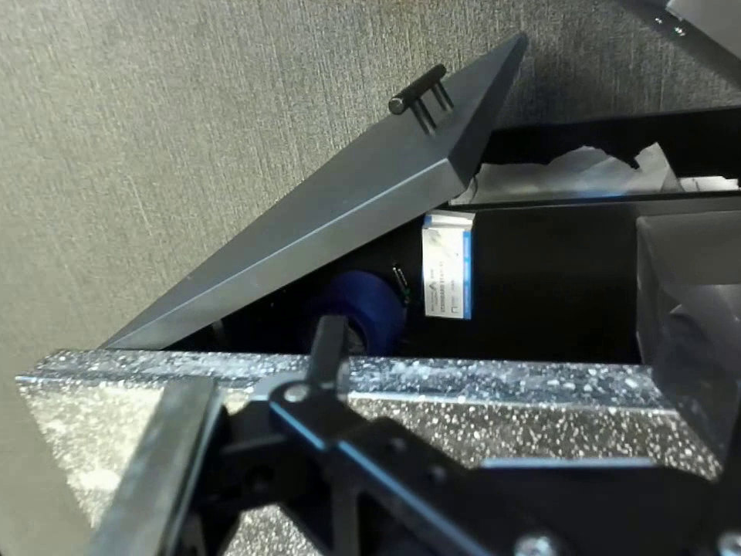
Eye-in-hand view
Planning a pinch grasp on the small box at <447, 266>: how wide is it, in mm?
Just about 56 mm.
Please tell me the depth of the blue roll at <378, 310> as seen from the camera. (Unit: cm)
That's 66.3 cm.
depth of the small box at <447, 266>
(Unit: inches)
I'd say 25.4 in.
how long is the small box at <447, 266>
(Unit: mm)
It measures roughly 129 mm.
